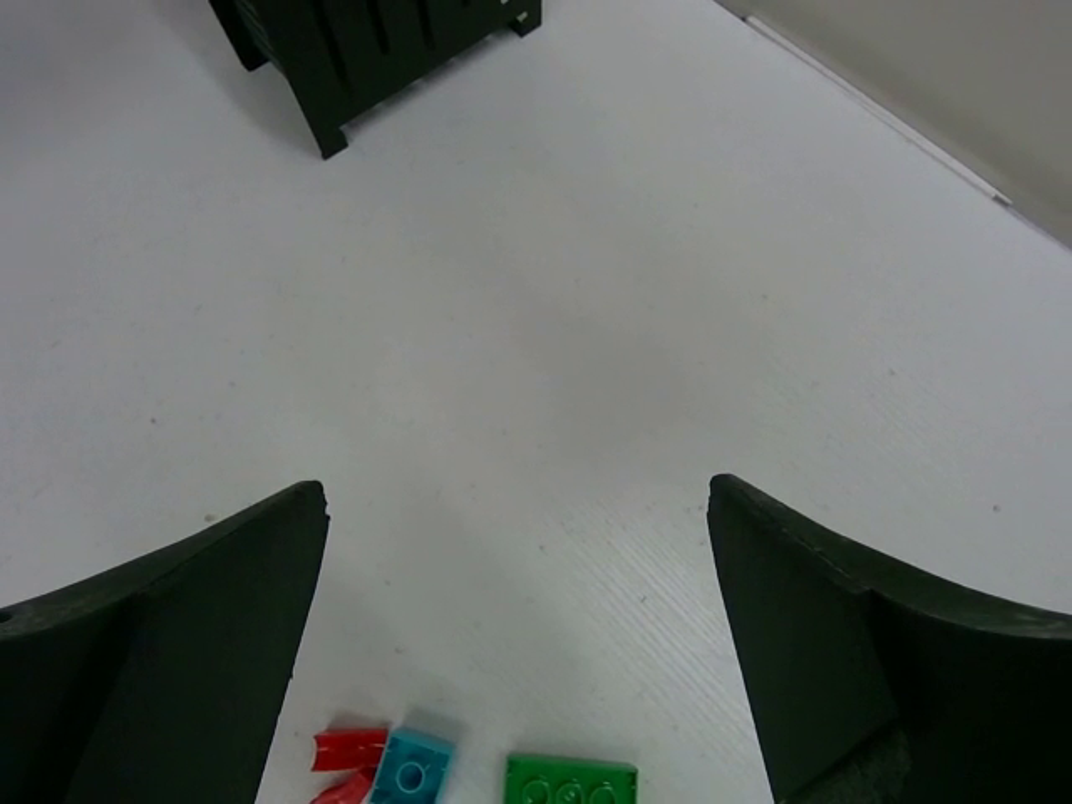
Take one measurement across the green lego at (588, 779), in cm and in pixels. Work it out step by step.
Actual size ≈ 6.2 cm
Edges: (506, 779), (635, 779)
Size in the image = 635 - 506 = 129 px
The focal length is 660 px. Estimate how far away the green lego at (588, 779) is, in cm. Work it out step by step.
Depth = focal length × actual size / size in the image = 660 × 6.2 / 129 = 31.7 cm
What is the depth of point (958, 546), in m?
0.357
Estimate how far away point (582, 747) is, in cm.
32.7
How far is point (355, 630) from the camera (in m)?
0.345
